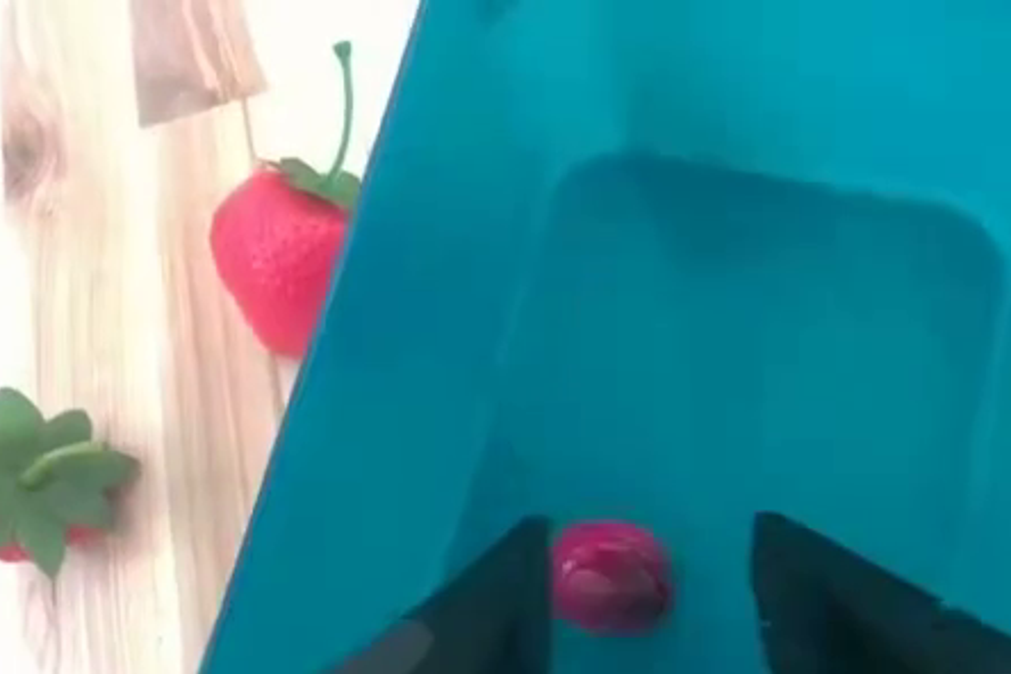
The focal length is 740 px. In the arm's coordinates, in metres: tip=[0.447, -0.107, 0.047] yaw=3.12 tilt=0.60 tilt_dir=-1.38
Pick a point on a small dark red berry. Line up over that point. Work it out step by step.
Small dark red berry: at (611, 577)
Going straight down, the gripper lands at: (664, 552)
Offset right in the image ≈ -0.010 m
Offset up in the image ≈ -0.005 m
Image right, in the arm's axes = (cos(yaw), sin(yaw)) = (cos(3.12), sin(3.12)) = (-1.000, 0.022)
Image up, in the arm's axes = (-sin(yaw), cos(yaw)) = (-0.022, -1.000)
Move = offset right × image right + offset up × image up = -0.010 × (-1.000, 0.022) + (-0.005) × (-0.022, -1.000) = (0.010, 0.005) m
Goal = tip + move = (0.447, -0.107) + (0.010, 0.005) = (0.457, -0.102) m
Distance to move = √(0.010² + 0.005²) = 0.011 m
Lined up before moving (within 0.02 m)? 0.011 < 0.02, so yes
